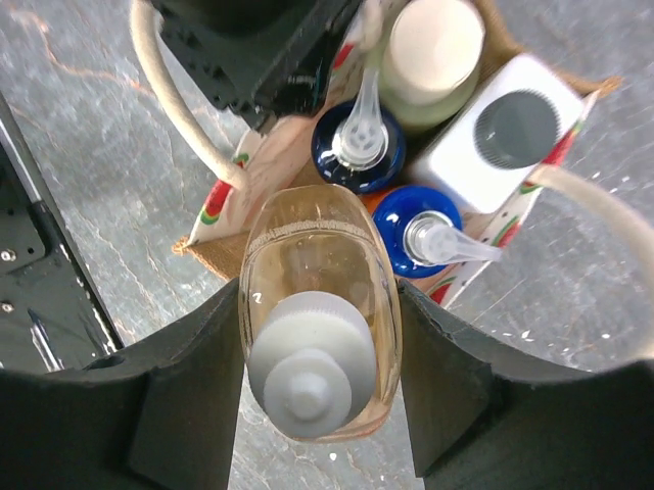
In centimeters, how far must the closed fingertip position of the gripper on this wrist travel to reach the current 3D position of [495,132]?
11.2

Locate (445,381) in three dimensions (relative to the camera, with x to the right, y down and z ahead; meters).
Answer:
(0.026, 0.029, 0.086)

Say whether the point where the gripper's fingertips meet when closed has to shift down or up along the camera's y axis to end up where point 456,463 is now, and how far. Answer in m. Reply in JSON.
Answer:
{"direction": "down", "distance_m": 0.028}

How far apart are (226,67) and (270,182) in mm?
152

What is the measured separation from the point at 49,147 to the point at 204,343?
1.261ft

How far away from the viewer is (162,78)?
181 mm

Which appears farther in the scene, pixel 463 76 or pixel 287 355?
pixel 463 76

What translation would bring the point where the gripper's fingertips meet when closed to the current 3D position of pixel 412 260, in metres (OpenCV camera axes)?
(0.048, -0.009, 0.067)

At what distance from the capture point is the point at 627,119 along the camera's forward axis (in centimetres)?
34.7

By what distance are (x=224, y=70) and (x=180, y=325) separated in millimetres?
100

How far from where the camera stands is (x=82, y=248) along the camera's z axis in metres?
0.384

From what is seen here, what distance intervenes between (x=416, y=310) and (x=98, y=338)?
385 mm

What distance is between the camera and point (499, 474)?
0.067 meters

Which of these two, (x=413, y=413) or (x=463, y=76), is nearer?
(x=413, y=413)

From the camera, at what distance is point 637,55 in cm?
34.0

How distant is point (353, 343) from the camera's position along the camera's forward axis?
9.6cm

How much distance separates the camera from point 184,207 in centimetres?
37.4

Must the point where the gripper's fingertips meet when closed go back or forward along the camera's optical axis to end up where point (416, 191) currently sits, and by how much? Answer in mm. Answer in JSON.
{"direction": "forward", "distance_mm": 65}

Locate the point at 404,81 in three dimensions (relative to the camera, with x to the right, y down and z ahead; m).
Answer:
(0.040, -0.085, 0.205)

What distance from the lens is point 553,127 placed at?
7.12 inches

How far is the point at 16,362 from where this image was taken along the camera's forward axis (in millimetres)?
398

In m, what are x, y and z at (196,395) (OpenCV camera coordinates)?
(-0.028, 0.032, 0.085)

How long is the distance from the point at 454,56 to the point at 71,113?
34.7 cm

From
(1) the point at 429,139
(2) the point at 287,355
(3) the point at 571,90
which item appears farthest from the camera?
(1) the point at 429,139

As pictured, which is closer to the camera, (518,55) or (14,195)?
(518,55)

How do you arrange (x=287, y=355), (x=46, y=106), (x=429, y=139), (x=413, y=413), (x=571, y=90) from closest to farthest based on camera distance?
(x=287, y=355), (x=413, y=413), (x=571, y=90), (x=429, y=139), (x=46, y=106)

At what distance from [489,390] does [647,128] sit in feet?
1.325
